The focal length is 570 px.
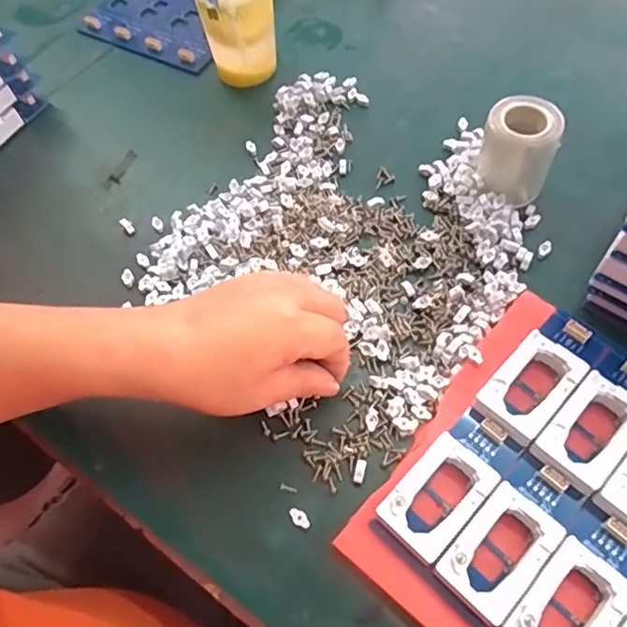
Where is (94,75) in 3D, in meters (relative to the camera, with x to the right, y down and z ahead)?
(-0.221, -0.241, 0.573)

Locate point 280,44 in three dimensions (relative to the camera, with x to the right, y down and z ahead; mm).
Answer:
(-32, -262, 552)

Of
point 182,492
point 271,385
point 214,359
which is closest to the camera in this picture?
point 214,359

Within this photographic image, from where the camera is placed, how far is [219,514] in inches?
13.55

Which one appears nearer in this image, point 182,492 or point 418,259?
point 182,492

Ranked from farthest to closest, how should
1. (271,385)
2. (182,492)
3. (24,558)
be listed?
(24,558), (182,492), (271,385)

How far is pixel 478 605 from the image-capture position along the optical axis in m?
0.29

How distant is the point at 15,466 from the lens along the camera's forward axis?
100.0 cm

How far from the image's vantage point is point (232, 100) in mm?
529

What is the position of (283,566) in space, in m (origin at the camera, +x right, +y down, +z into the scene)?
(-0.018, 0.146, 0.327)

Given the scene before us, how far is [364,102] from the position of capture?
1.665ft

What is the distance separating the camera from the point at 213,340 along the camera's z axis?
29.4cm

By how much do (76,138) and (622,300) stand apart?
0.48 meters

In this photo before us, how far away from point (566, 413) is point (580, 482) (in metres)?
0.04

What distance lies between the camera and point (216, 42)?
49.7 centimetres

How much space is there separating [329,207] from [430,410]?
0.18 meters

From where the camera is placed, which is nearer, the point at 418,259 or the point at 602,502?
the point at 602,502

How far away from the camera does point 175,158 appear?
19.55 inches

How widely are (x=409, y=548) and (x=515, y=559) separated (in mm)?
57

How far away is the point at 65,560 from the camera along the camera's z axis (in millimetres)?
443

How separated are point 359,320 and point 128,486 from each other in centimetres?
18.5

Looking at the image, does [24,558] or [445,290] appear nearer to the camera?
[445,290]

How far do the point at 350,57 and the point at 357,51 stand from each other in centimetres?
1.3
